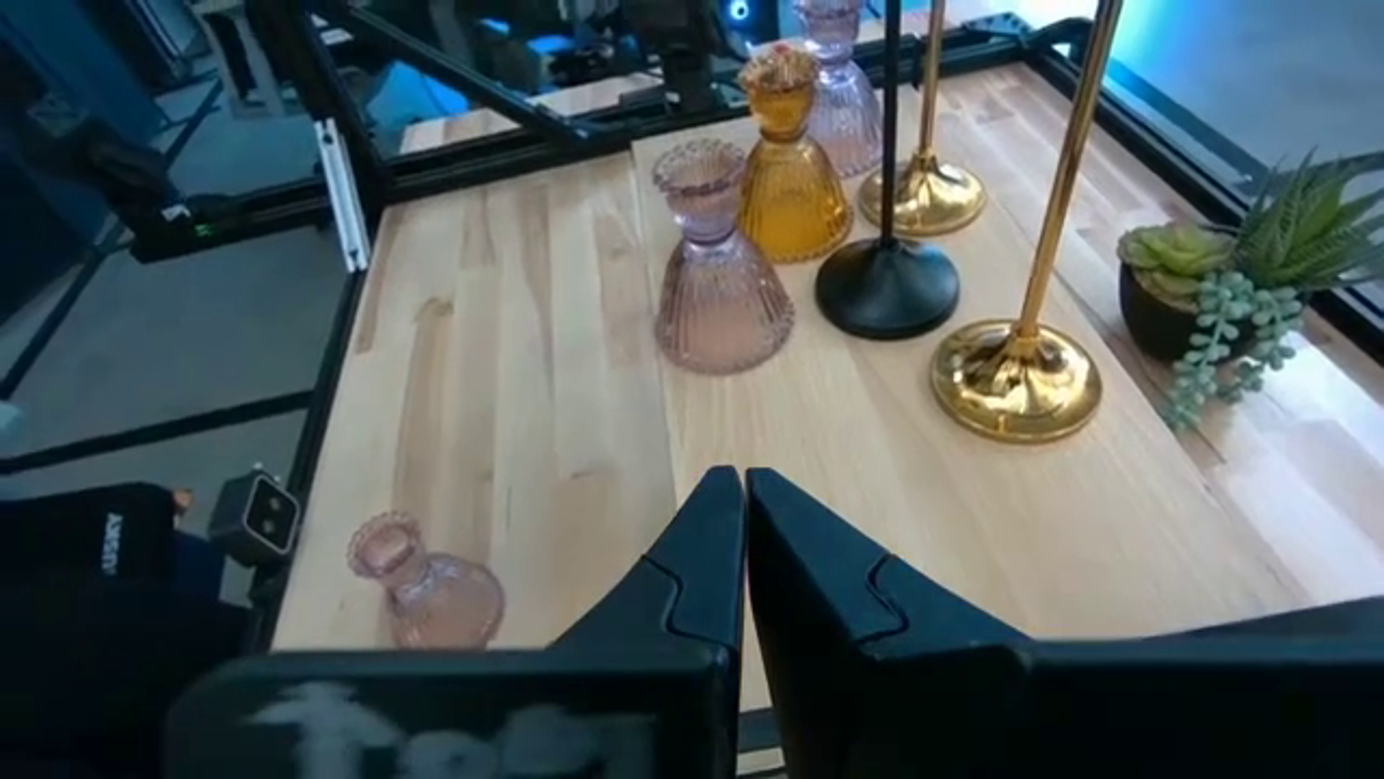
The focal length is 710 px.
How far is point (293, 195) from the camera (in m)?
0.787
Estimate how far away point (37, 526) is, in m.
0.815
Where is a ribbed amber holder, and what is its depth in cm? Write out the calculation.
Position in the image: (794, 208)
Endpoints: (758, 57), (806, 259)
Apparent size = √((806 - 758)² + (259 - 57)²) = 208 px
Actual size ≈ 10.2 cm
Depth = focal length · actual size / apparent size = 710 · 10.2 / 208 = 34.8 cm
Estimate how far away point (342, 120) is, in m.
0.698
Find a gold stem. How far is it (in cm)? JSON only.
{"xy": [1097, 35], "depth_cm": 19.6}
